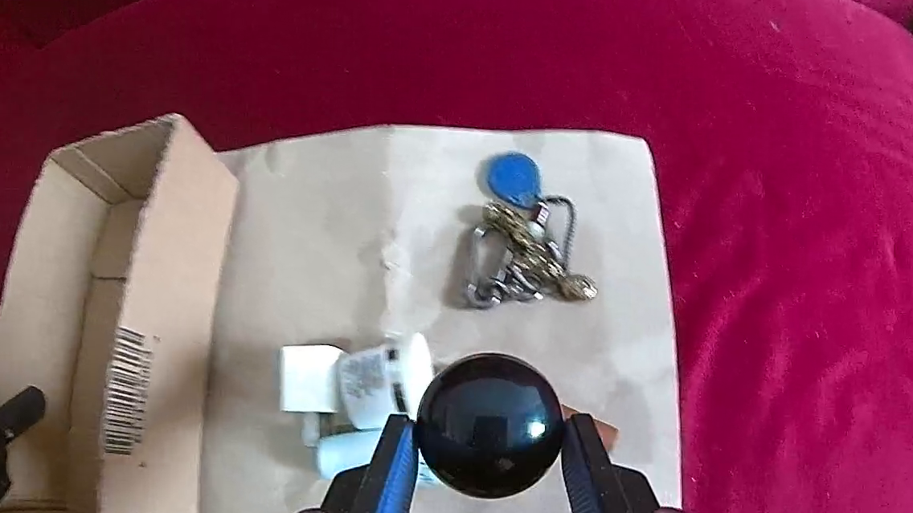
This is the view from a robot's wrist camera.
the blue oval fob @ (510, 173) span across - 0.03 m
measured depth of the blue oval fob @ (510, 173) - 0.25 m
